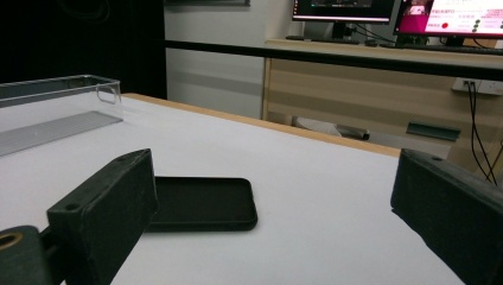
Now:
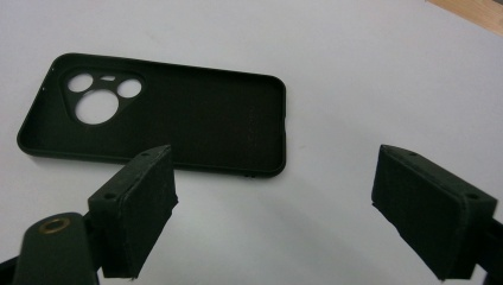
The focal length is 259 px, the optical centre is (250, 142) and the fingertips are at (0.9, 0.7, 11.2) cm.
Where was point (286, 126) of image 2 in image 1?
[255, 201]
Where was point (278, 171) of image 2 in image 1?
[253, 222]
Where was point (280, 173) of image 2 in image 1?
[256, 226]
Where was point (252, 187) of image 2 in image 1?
[234, 237]
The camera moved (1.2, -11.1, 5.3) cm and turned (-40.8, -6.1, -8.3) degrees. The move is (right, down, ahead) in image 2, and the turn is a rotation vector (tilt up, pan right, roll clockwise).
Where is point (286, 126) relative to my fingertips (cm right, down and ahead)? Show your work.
In image 1: (255, 201)
Lens distortion: small
Corrected for the turn = (255, 201) rotated by (40.8, 6.1, 8.3) degrees = (291, 7)
Shift in y = 7 - 126 = -119 px
Pixels from centre = 7 - 142 = -135 px
Depth = (focal length * move down - pixels from centre * move ahead) / shift = (259 * (-11.1) - (-135) * 5.3) / (-119) = (-2874.9 - (-715.5)) / (-119) = -2159.4 / (-119) = 18.1 cm
Right of the camera = (x - centre x) * depth / focal length = (286 - 250) * 18.1 / 259 = 2.5 cm
Down from the camera = (y - centre y) * depth / focal length = (126 - 142) * 18.1 / 259 = -1.1 cm
From the fingertips = (right, down, depth) - fingertips = (2.5, -1.1, 18.1) - (0.9, 0.7, 11.2) = (1.6, -1.8, 6.9) cm
Would closing now pinch that exact spot? no
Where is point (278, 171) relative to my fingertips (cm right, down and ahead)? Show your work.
In image 1: (253, 222)
Lens distortion: small
Corrected for the turn = (253, 222) rotated by (40.8, 6.1, 8.3) degrees = (285, 31)
Shift in y = 31 - 171 = -140 px
Pixels from centre = 31 - 142 = -111 px
Depth = (focal length * move down - pixels from centre * move ahead) / shift = (259 * (-11.1) - (-111) * 5.3) / (-140) = (-2874.9 - (-588.3)) / (-140) = -2286.6 / (-140) = 16.3 cm
Right of the camera = (x - centre x) * depth / focal length = (278 - 250) * 16.3 / 259 = 1.8 cm
Down from the camera = (y - centre y) * depth / focal length = (171 - 142) * 16.3 / 259 = 1.8 cm
From the fingertips = (right, down, depth) - fingertips = (1.8, 1.8, 16.3) - (0.9, 0.7, 11.2) = (0.9, 1.1, 5.1) cm
Would closing now pinch that exact spot? no
